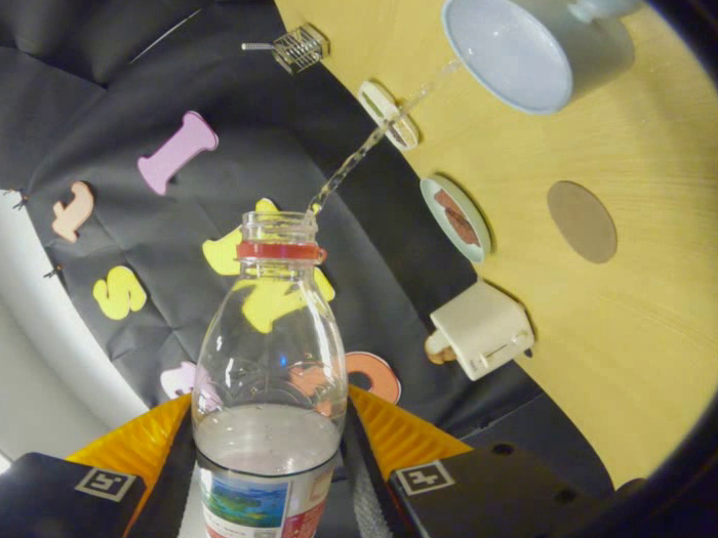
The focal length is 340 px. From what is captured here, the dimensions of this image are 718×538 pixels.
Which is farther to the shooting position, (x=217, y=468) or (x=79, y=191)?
(x=79, y=191)

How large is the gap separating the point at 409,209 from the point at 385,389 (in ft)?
1.942

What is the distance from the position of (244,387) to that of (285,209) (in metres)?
0.794

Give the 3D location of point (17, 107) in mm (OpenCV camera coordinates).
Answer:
(-991, -595, 496)

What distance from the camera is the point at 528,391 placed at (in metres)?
0.925

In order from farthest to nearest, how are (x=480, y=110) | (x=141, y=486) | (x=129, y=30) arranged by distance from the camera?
(x=129, y=30) → (x=480, y=110) → (x=141, y=486)

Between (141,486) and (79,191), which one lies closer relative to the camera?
(141,486)

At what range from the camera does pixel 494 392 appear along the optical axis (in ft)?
3.058

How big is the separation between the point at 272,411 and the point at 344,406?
29mm

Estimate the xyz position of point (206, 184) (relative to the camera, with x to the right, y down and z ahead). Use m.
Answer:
(-0.415, -0.273, 0.840)

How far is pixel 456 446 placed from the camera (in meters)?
0.093

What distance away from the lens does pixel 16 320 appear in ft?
3.118

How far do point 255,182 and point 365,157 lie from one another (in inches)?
11.79

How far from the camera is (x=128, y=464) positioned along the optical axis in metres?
0.065

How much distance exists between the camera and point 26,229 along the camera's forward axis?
918 millimetres

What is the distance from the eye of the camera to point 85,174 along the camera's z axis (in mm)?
844

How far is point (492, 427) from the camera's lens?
936 mm
